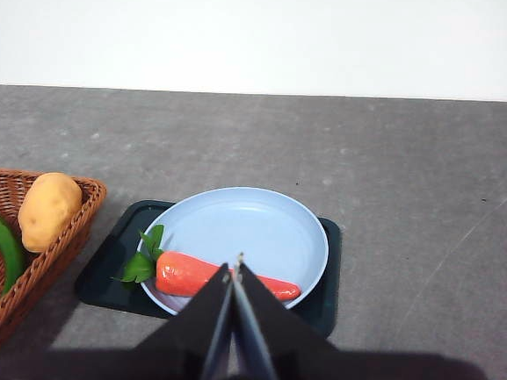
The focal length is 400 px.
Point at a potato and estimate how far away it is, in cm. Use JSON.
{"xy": [53, 198], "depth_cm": 42.2}
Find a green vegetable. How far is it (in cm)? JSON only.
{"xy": [141, 266], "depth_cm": 38.9}
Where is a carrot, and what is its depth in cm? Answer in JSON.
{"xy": [182, 273], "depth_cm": 37.1}
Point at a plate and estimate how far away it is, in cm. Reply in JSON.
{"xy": [214, 225], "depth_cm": 46.5}
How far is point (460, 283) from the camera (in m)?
0.389
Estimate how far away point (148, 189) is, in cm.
55.4
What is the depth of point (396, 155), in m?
0.574
